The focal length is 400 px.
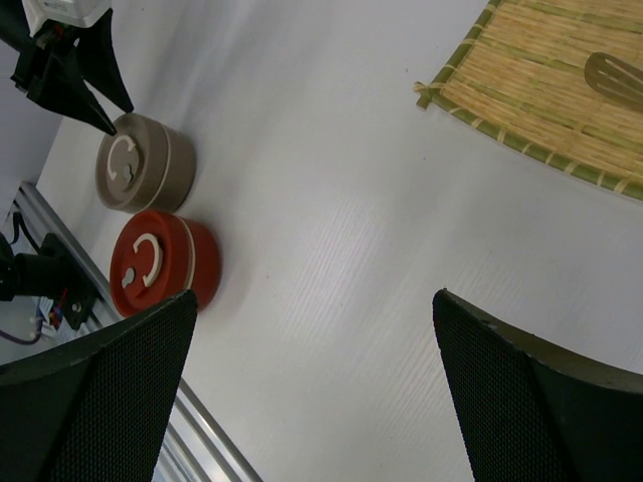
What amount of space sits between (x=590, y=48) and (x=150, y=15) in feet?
1.969

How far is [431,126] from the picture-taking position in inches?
12.46

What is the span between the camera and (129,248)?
42.4cm

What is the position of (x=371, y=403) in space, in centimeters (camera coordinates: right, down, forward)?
(3.9, 12.5, 31.0)

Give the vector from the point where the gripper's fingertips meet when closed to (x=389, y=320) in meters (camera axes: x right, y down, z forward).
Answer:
(0.058, 0.040, 0.163)

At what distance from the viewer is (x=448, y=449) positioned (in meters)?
0.274

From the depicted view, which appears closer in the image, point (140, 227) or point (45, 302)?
point (140, 227)

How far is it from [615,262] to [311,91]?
0.294 m

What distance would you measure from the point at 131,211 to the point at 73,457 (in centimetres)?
42.6

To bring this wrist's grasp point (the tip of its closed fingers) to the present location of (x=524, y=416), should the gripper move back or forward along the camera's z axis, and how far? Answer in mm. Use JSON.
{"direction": "back", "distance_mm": 64}

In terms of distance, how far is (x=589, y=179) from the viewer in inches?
9.52

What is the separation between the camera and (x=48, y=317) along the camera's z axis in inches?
24.39

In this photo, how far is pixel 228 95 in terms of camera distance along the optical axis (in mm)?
464

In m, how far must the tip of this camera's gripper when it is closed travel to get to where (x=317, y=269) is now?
0.208

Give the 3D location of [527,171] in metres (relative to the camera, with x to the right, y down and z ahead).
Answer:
(0.144, -0.051, 0.272)

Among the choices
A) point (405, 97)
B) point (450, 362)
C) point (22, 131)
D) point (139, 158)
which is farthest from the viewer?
point (22, 131)

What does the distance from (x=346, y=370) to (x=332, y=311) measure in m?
0.050

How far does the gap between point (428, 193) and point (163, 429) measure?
9.89 inches

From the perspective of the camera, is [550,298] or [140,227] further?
[140,227]

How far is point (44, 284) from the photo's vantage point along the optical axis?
0.570 m

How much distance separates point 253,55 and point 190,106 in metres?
0.113

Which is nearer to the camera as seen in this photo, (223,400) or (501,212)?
(501,212)

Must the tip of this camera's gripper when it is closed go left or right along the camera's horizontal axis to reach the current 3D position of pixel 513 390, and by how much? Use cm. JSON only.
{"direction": "right", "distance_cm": 4.8}

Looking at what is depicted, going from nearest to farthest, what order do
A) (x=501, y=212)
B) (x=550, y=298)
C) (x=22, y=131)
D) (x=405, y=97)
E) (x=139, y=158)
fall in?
(x=550, y=298) → (x=501, y=212) → (x=405, y=97) → (x=139, y=158) → (x=22, y=131)

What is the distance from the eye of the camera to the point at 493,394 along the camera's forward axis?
0.327 feet

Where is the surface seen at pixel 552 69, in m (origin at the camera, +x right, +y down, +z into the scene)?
(0.159, -0.120, 0.267)

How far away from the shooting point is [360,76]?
1.190 feet
